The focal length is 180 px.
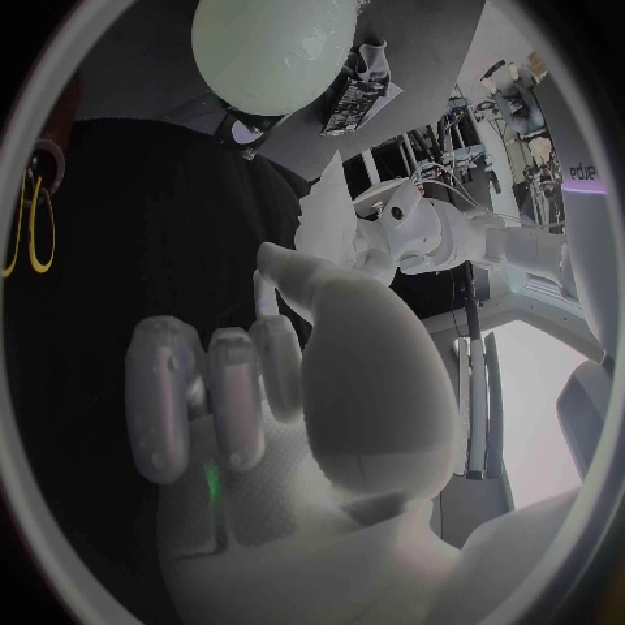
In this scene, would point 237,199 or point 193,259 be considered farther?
point 237,199

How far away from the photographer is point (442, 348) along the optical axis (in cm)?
191.6

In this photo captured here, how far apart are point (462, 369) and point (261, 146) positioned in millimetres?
2308

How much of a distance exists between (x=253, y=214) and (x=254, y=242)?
0.125 metres

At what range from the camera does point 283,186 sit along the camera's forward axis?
1075 millimetres

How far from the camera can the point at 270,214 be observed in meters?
0.899

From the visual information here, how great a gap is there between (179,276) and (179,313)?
0.289 ft

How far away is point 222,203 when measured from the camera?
605 mm

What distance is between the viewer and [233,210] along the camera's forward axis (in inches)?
26.02

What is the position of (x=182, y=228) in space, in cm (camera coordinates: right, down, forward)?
(-39.9, -21.4, 45.0)

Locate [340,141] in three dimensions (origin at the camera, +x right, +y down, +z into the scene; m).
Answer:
(0.107, -0.450, 0.465)

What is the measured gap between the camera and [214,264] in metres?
0.553

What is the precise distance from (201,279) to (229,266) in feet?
0.452

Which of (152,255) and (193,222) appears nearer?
(152,255)

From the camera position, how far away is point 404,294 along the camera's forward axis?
2.709 meters

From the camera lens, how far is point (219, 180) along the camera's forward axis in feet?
1.954

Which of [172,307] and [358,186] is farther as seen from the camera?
[358,186]

